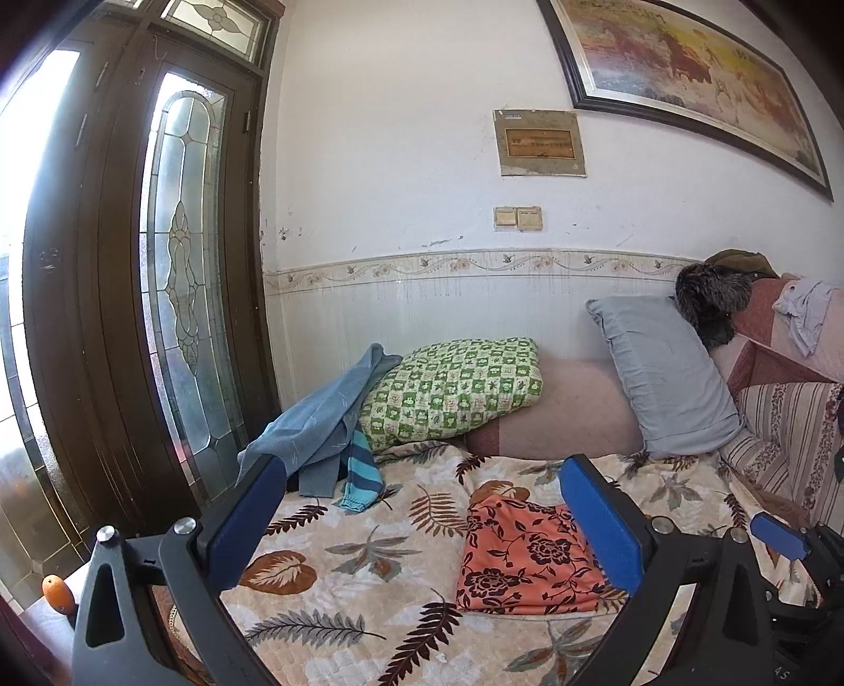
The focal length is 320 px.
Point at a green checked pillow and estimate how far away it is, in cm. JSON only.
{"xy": [447, 389], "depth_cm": 86.8}
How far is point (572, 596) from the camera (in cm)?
35.1
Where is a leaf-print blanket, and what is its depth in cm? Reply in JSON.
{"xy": [341, 599], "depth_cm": 41.4}
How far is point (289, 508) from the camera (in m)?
0.653
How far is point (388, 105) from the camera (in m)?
1.012
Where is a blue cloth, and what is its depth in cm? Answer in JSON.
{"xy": [309, 437], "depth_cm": 73.7}
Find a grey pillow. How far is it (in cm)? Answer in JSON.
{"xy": [681, 401], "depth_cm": 67.7}
